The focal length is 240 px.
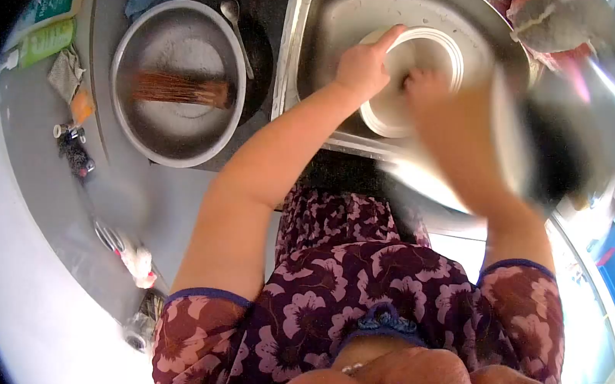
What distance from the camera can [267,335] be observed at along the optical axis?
157mm

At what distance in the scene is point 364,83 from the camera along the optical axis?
0.293 meters

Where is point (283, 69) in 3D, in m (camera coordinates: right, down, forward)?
(-0.045, -0.209, 0.362)

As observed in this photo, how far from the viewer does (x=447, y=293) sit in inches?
6.81

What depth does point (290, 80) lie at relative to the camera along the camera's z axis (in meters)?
0.375

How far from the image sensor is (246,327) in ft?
0.516

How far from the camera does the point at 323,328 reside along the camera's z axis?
7.08 inches

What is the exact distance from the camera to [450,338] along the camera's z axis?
0.446 feet

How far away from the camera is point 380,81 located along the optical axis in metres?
0.302

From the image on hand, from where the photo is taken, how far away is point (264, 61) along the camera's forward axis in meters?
0.398

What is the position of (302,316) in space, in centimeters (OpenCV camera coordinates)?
(-0.6, 10.5, 18.1)
